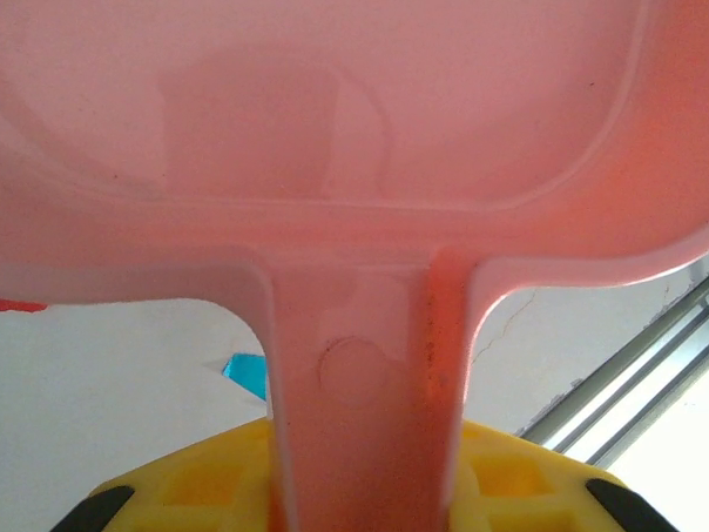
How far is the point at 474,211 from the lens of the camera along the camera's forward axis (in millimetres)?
84

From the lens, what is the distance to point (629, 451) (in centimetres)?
35.6

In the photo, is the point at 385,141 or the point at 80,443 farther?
the point at 80,443

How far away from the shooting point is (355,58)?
80 mm

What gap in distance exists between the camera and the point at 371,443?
6.3 centimetres

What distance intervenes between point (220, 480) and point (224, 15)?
0.249 ft

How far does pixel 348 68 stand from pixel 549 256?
1.86 inches

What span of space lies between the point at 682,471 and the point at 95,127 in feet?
1.57

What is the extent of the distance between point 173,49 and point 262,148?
0.02m

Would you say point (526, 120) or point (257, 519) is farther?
point (526, 120)

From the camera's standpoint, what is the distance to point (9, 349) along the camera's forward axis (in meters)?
0.22

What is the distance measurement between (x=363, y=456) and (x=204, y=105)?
0.202ft

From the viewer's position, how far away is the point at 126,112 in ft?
0.25

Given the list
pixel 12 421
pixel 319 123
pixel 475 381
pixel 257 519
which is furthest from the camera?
pixel 475 381

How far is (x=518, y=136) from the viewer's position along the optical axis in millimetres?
87

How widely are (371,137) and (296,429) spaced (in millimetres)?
51

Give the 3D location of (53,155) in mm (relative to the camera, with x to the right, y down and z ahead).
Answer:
(-50, -18, 76)

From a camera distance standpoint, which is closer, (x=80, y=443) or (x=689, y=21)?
(x=689, y=21)

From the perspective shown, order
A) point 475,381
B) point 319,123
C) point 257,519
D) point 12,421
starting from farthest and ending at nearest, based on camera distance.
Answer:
point 475,381, point 12,421, point 319,123, point 257,519

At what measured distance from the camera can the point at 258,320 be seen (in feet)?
0.18

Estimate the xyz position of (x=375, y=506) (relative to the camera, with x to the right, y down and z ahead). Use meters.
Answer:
(0.003, 0.033, 0.064)

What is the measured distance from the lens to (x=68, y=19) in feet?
0.24

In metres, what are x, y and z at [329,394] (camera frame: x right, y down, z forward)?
(-0.003, 0.017, 0.061)
